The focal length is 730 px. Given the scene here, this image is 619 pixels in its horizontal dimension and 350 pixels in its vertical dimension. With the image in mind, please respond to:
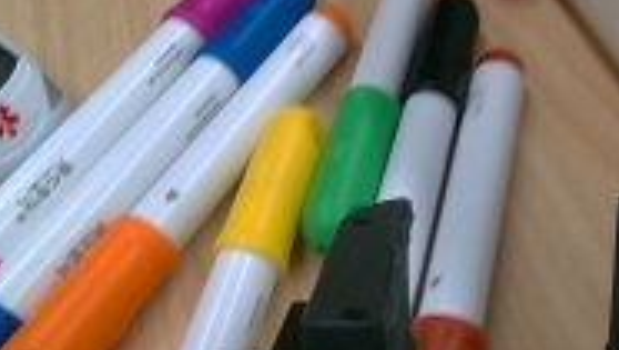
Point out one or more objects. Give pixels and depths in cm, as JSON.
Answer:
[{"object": "purple marker", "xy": [104, 115], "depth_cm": 19.7}]

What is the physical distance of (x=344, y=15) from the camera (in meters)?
0.217

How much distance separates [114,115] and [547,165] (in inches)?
4.49

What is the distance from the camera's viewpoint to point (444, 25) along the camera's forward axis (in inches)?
8.16

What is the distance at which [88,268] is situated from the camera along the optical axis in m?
0.167

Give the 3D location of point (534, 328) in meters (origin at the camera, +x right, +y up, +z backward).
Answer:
(0.053, -0.036, -0.163)

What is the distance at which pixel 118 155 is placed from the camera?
0.188m

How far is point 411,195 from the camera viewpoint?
0.172 metres

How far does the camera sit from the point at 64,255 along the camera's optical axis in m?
0.173

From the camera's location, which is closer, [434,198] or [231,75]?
[434,198]

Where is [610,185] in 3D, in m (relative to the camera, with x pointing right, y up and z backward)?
(0.082, -0.003, -0.186)

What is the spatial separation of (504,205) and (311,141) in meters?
0.051

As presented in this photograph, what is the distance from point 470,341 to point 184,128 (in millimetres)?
92

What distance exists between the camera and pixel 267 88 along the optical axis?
0.650ft

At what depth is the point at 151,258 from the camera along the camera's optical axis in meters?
0.170

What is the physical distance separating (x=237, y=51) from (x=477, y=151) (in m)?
0.072

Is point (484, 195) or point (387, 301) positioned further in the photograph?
point (484, 195)
